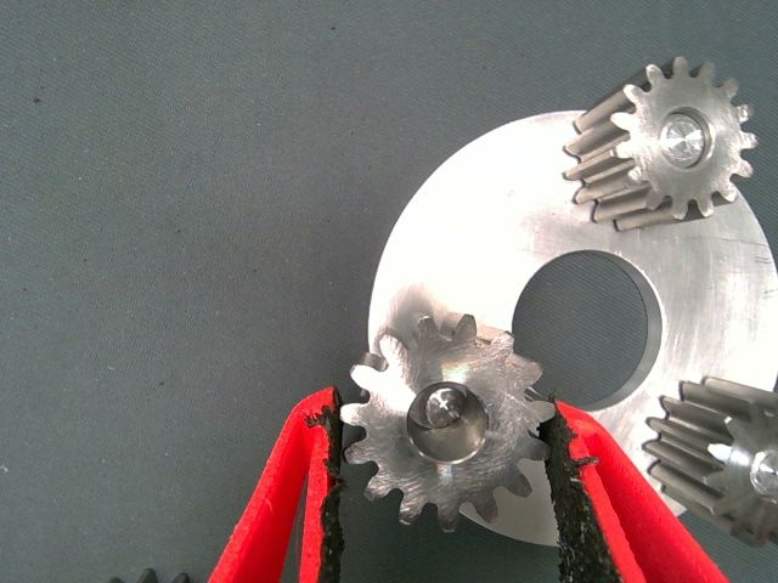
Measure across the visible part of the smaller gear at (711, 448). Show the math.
Actual size ≈ 4.3 cm
Edge pixels: (711, 379), (711, 521)
Size in pixels = 521 - 379 = 142 px
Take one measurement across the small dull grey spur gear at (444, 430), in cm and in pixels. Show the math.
Actual size ≈ 3.5 cm
Edge pixels: (430, 502), (467, 316)
Size in pixels = √((467 - 430)² + (502 - 316)²) = 190 px
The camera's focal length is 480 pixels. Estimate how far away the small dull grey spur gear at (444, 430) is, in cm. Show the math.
Depth = focal length × actual size / size in pixels = 480 × 3.5 / 190 = 8.8 cm
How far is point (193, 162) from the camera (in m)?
0.14
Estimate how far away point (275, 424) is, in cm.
14.6
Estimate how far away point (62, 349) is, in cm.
13.8
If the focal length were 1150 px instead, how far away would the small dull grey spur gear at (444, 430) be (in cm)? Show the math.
Depth = focal length × actual size / size in pixels = 1150 × 3.5 / 190 = 21.2 cm
